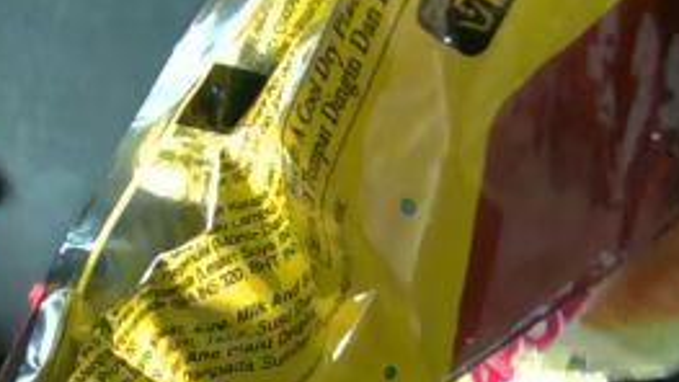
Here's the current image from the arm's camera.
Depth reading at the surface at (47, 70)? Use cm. roughly 12.4 cm
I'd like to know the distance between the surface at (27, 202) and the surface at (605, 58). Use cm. roughly 9.3 cm
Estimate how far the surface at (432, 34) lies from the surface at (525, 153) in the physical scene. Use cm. roughly 1.5 cm
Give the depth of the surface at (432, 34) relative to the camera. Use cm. roughly 8.2 cm
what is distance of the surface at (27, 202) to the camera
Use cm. roughly 13.4 cm
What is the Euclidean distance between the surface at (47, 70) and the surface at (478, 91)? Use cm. roughly 7.1 cm
